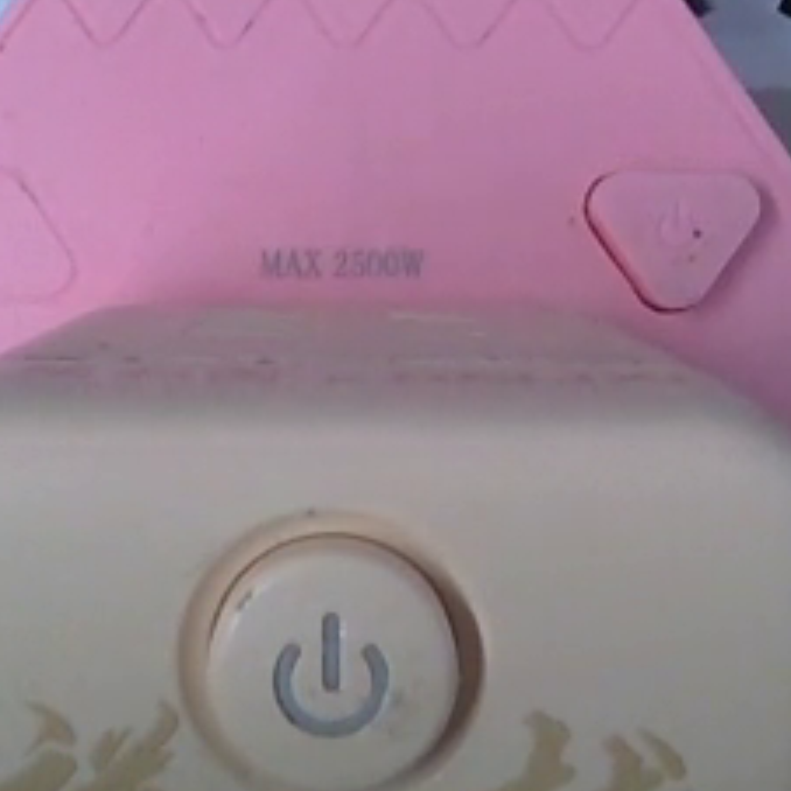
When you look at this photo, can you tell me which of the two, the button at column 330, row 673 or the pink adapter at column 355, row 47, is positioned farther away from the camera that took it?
The pink adapter.
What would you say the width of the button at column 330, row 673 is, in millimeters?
13 millimeters.
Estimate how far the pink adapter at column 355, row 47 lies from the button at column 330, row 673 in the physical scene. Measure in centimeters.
7.4 centimeters.
